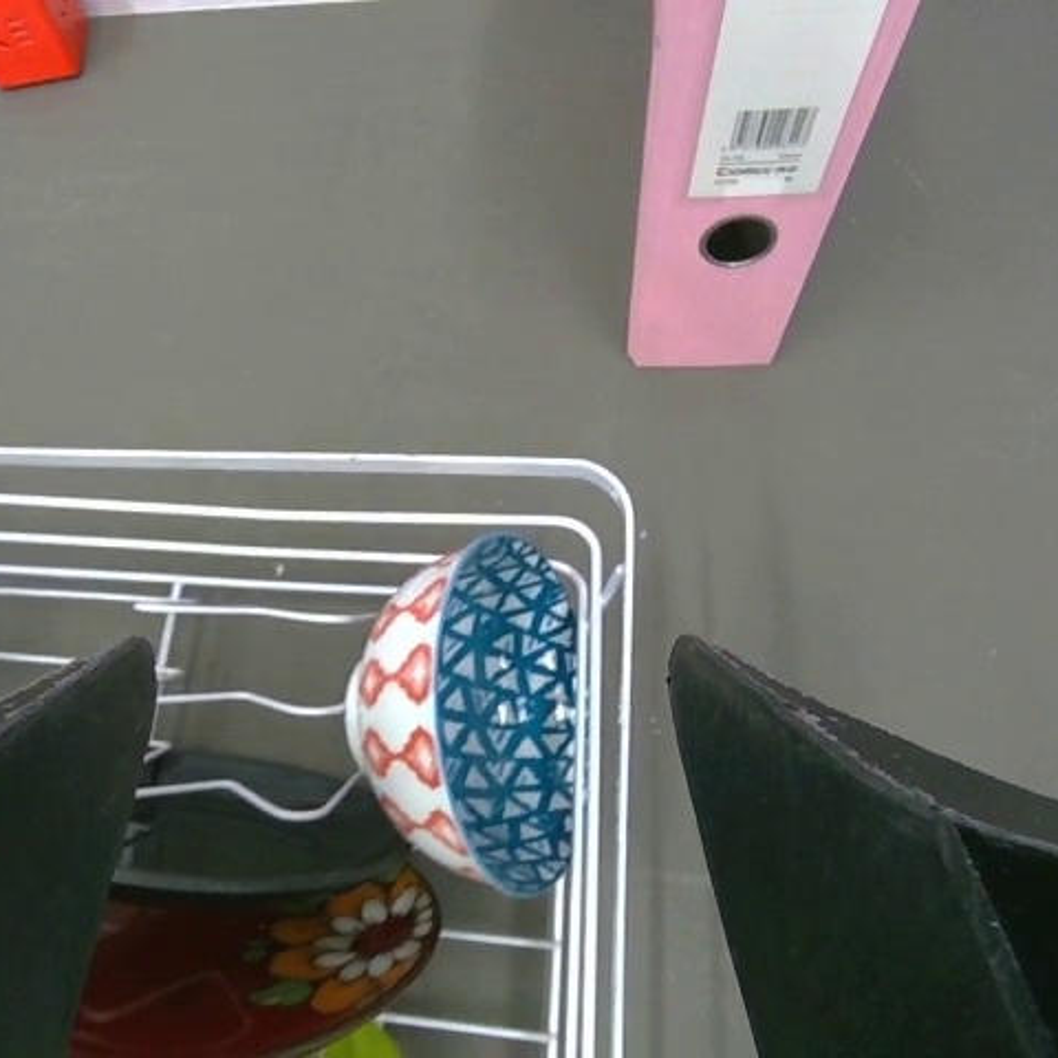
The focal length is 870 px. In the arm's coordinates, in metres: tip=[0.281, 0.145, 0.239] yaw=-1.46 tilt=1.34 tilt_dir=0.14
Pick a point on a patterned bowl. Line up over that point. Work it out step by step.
Patterned bowl: pixel (499, 759)
Going straight down, the gripper lands at: (477, 802)
Gap right in the picture ≈ 0.007 m
Gap up in the picture ≈ 0.015 m
Picture right, in the arm's axes = (cos(yaw), sin(yaw)) = (cos(-1.46), sin(-1.46)) = (0.111, -0.994)
Picture up, in the arm's axes = (-sin(yaw), cos(yaw)) = (0.994, 0.111)
Move = gap right · picture right + gap up · picture up = 0.007 · (0.111, -0.994) + 0.015 · (0.994, 0.111) = (0.016, -0.005) m
Goal = tip + move = (0.281, 0.145) + (0.016, -0.005) = (0.297, 0.140) m
Length of the move = √(0.016² + (-0.005)²) = 0.017 m
Lined up before moving (within 0.02 m)? 0.017 < 0.02, so yes
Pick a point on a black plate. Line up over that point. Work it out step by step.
Black plate: pixel (208, 858)
Going straight down, the gripper lands at: (477, 802)
Gap right in the picture ≈ -0.074 m
Gap up in the picture ≈ -0.021 m
Picture right, in the arm's axes = (cos(yaw), sin(yaw)) = (cos(-1.46), sin(-1.46)) = (0.111, -0.994)
Picture up, in the arm's axes = (-sin(yaw), cos(yaw)) = (0.994, 0.111)
Move = gap right · picture right + gap up · picture up = -0.074 · (0.111, -0.994) + (-0.021) · (0.994, 0.111) = (-0.029, 0.071) m
Goal = tip + move = (0.281, 0.145) + (-0.029, 0.071) = (0.252, 0.216) m
Length of the move = √((-0.029)² + 0.071²) = 0.077 m
Lined up before moving (within 0.02 m)? 0.077 ≥ 0.02, so no
